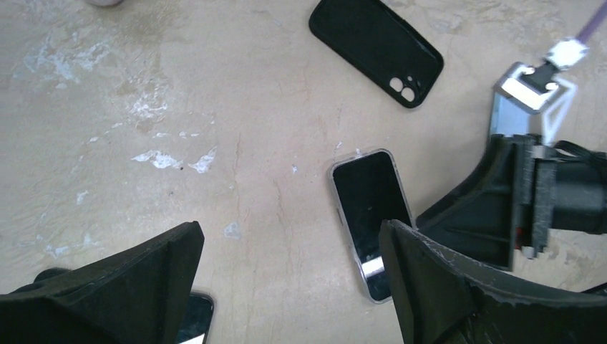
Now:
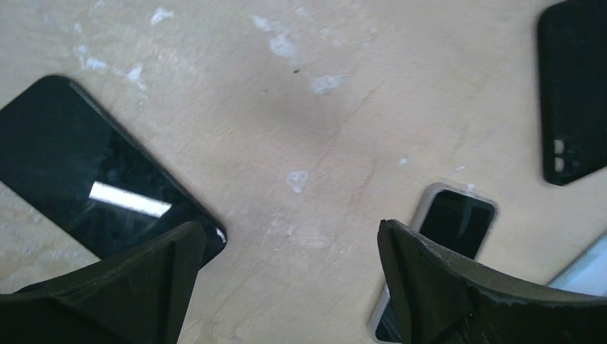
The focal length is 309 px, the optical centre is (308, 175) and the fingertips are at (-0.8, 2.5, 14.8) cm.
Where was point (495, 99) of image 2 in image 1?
[325, 88]
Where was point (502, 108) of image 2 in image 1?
[335, 90]
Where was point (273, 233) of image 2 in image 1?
[243, 276]
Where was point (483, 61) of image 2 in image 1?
[296, 74]
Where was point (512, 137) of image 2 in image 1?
[359, 100]
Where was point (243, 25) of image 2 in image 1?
[131, 167]
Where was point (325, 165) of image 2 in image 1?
[243, 208]
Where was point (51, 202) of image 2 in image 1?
out of view
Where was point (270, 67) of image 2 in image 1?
[164, 177]
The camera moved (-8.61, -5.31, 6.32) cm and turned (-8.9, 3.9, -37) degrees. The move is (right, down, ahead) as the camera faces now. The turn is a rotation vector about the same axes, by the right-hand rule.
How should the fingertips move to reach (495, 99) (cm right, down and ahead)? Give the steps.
Match in image 1: (325, 88)
Lens distortion: small
Corrected for the turn = (325, 88) rotated by (8.9, -3.9, 37) degrees = (372, 61)
Parallax in x = 372 - 495 = -123 px
Pixels from centre = 372 - 308 = 64 px
Depth = (focal length * move right - pixels from centre * move ahead) / parallax = (309 * (-8.61) - 64 * 6.32) / (-123) = (-2660.49 - 404.48) / (-123) = -3064.97 / (-123) = 24.9 cm
Right of the camera ~ 15.3 cm
Down from the camera ~ -6.2 cm
Offset = (right, down, depth) - fingertips = (15.3, -6.2, 24.9) - (-0.8, 2.5, 14.8) = (16.1, -8.7, 10.1) cm
Between the fingers? no
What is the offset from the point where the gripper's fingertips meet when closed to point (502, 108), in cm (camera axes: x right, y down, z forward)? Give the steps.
Match in image 1: (335, 90)
Lens distortion: small
Corrected for the turn = (335, 90) rotated by (8.9, -3.9, 37) degrees = (379, 69)
Parallax in x = 379 - 502 = -123 px
Pixels from centre = 379 - 308 = 71 px
Depth = (focal length * move right - pixels from centre * move ahead) / parallax = (309 * (-8.61) - 71 * 6.32) / (-123) = (-2660.49 - 448.72) / (-123) = -3109.21 / (-123) = 25.3 cm
Right of the camera ~ 16.2 cm
Down from the camera ~ -5.5 cm
Offset = (right, down, depth) - fingertips = (16.2, -5.5, 25.3) - (-0.8, 2.5, 14.8) = (17.0, -8.0, 10.5) cm
Between the fingers? no
